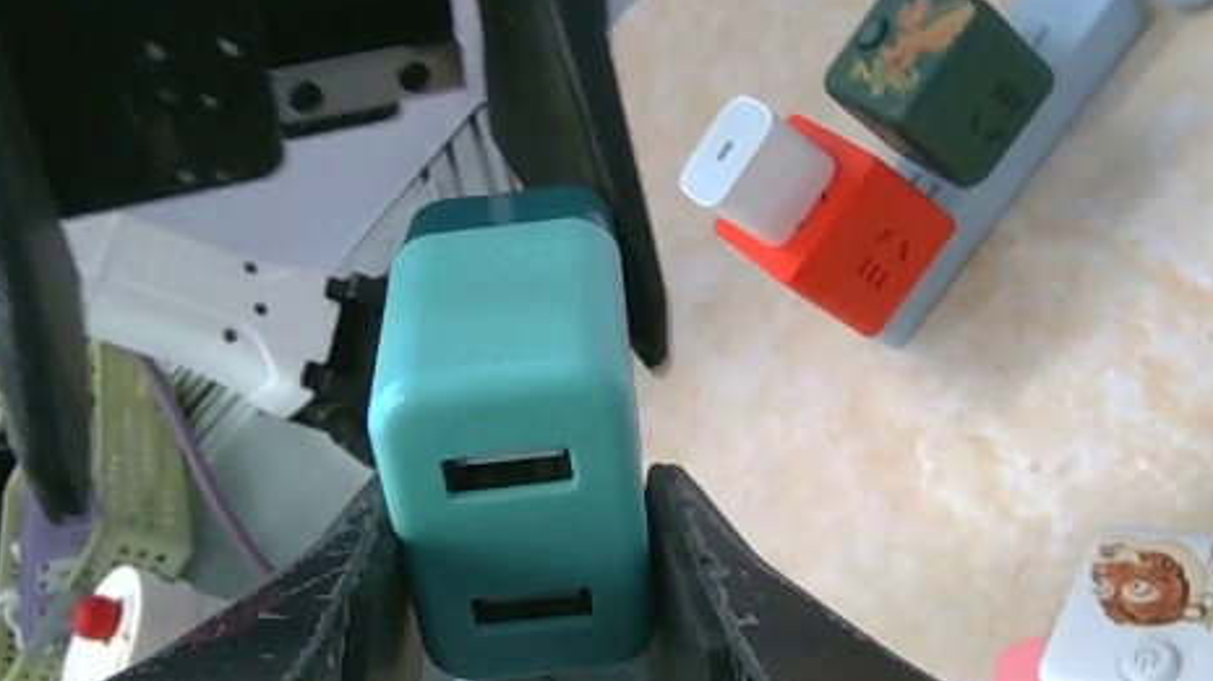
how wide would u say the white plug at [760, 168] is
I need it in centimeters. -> Close to 5.0 cm.
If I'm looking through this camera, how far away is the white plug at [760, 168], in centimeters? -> 41.4 cm, roughly.
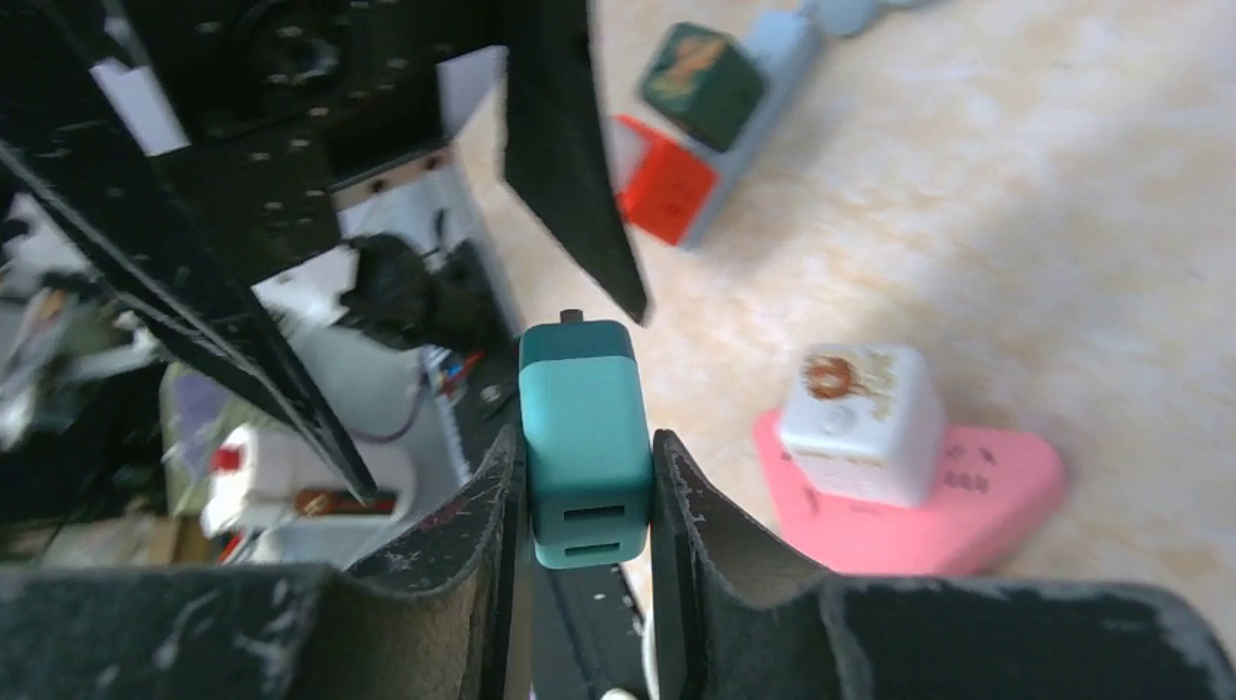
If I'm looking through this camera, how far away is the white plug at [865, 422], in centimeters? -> 26.9 cm, roughly.
